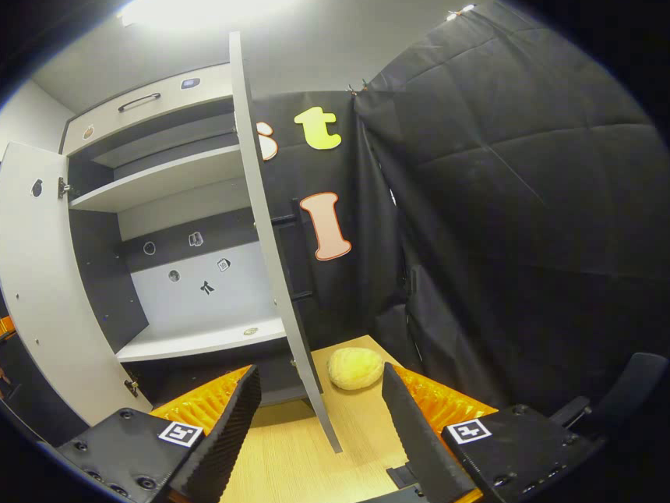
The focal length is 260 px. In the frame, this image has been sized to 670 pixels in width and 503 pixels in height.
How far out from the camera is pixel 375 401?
56.8 centimetres

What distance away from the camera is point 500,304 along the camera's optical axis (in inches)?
25.08

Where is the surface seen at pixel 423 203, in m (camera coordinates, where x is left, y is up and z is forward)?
(-0.320, 0.200, 0.853)

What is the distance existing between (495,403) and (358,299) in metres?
0.78

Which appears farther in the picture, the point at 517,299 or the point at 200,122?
the point at 517,299

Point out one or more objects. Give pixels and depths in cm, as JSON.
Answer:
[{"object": "wall", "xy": [521, 211], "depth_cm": 49.3}, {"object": "desk", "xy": [295, 455], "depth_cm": 40.5}]

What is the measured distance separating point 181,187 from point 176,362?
27.55 inches

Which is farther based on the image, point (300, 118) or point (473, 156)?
point (300, 118)

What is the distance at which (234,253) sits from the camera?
69.6 cm

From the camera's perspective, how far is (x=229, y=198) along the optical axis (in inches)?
26.39

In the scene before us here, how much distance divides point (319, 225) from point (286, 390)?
26.48 inches

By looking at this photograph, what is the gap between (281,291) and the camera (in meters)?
0.24

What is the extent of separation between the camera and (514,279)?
1.871 feet

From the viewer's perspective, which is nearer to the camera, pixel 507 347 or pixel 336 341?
pixel 507 347

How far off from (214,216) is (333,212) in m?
0.47

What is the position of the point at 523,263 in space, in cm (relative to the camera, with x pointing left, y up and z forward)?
(-50.4, -2.8, 52.8)

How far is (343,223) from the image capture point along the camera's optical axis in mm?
998

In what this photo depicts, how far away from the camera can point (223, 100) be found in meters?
0.40
